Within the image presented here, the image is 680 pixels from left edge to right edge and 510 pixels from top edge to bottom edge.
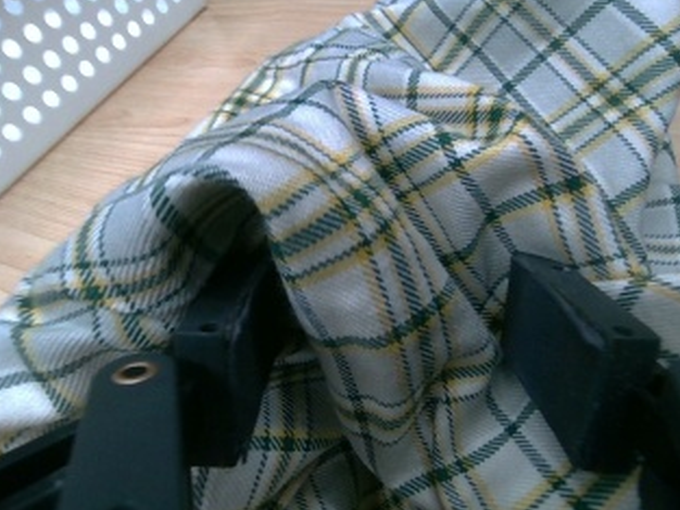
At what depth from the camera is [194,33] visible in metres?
0.334

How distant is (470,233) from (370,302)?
0.029 m

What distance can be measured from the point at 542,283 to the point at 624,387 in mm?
22

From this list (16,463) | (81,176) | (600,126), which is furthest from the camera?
(81,176)

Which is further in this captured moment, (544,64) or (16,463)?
(544,64)

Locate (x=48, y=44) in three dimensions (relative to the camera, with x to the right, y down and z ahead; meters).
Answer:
(-0.161, -0.117, 0.262)

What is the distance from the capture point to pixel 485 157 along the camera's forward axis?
0.288ft

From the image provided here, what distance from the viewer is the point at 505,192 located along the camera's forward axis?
0.090 metres

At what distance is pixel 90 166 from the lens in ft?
0.859

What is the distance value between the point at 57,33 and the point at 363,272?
27.9cm

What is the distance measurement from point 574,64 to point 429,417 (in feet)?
0.324

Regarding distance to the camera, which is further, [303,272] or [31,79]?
[31,79]

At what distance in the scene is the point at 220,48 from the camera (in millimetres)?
312

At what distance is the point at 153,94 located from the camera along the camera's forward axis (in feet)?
0.965

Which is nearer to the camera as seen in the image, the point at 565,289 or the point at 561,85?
the point at 565,289

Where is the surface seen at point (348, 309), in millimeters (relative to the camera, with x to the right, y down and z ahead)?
(1, 9, 76)

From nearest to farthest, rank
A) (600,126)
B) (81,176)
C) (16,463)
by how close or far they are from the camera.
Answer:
(16,463) → (600,126) → (81,176)

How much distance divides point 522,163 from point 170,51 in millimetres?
308

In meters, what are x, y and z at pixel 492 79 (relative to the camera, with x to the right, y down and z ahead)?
(0.044, -0.051, 0.135)

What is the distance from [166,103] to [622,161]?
25.4 cm

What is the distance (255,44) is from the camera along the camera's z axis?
304mm

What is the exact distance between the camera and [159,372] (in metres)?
0.065

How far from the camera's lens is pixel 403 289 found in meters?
0.078
